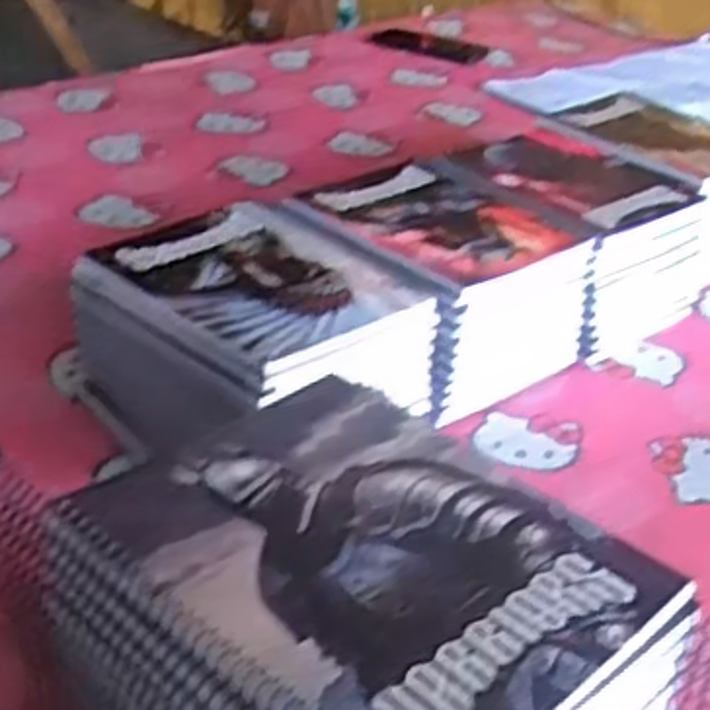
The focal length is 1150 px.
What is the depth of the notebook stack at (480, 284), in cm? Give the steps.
Endpoints: (400, 163), (551, 375)
Physical size: about 21.0 cm
Size in the image = sqrt((551 - 400)^2 + (375 - 163)^2) = 260 px
Depth = focal length * physical size / size in the image = 1150 * 21.0 / 260 = 92.9 cm
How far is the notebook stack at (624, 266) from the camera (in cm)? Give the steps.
Endpoints: (529, 129), (667, 323)
Physical size: about 21.2 cm
Size in the image = sqrt((667 - 529)^2 + (323 - 129)^2) = 238 px
Depth = focal length * physical size / size in the image = 1150 * 21.2 / 238 = 102.4 cm
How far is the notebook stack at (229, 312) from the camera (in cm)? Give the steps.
Endpoints: (80, 363), (434, 299)
Physical size: about 25.5 cm
Size in the image = sqrt((434 - 80)^2 + (363 - 299)^2) = 360 px
Depth = focal length * physical size / size in the image = 1150 * 25.5 / 360 = 81.5 cm
